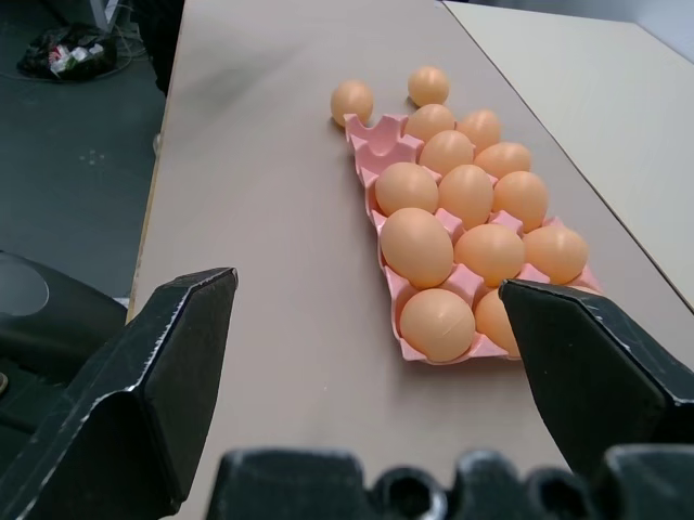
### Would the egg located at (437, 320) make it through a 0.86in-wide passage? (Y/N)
N

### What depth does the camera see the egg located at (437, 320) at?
about 8.6in

